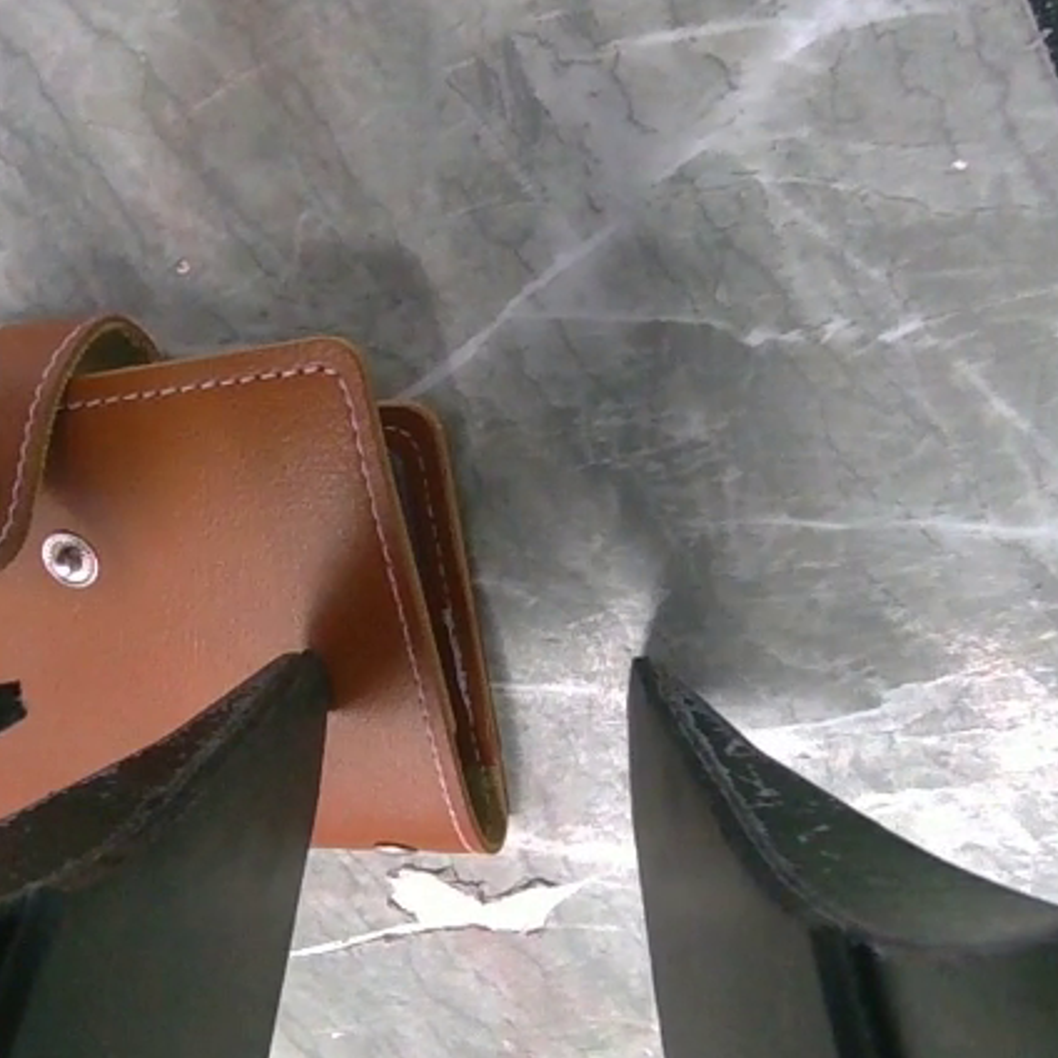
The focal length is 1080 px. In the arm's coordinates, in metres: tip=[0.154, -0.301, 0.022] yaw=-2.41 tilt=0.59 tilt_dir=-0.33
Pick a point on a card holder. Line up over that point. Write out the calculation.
Card holder: at (128, 522)
Where the gripper would land: (492, 659)
Gap right in the picture ≈ -0.048 m
Gap up in the picture ≈ 0.020 m
Picture right, in the arm's axes = (cos(yaw), sin(yaw)) = (cos(-2.41), sin(-2.41)) = (-0.744, -0.668)
Picture up, in the arm's axes = (-sin(yaw), cos(yaw)) = (0.668, -0.744)
Move = gap right × picture right + gap up × picture up = -0.048 × (-0.744, -0.668) + 0.020 × (0.668, -0.744) = (0.049, 0.017) m
Target = tip + move = (0.154, -0.301) + (0.049, 0.017) = (0.203, -0.284) m
Distance to move = √(0.049² + 0.017²) = 0.052 m
Lined up before moving (within 0.02 m)? 0.052 ≥ 0.02, so no
